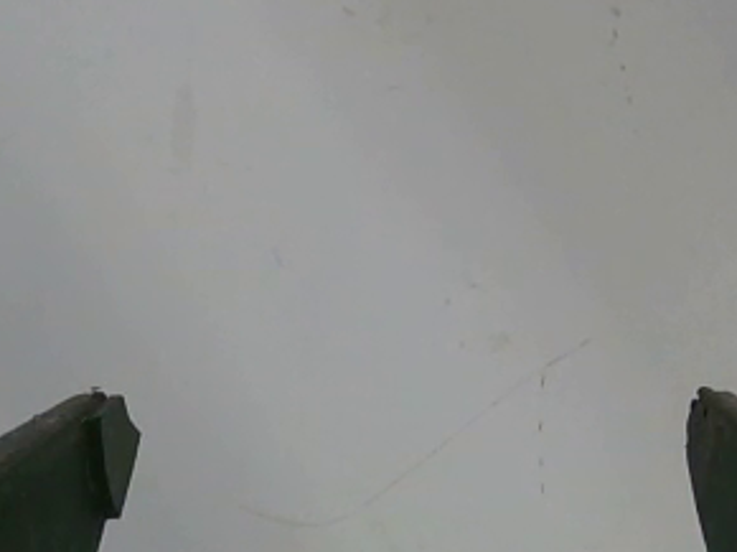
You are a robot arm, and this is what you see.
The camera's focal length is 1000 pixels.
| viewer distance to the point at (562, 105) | 44 centimeters |
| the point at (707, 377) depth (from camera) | 41 centimeters |
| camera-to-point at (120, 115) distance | 45 centimeters |
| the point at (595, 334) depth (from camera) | 42 centimeters |
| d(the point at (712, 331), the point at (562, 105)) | 12 centimeters |
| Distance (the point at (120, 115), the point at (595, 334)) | 23 centimeters |
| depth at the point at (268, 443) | 42 centimeters |
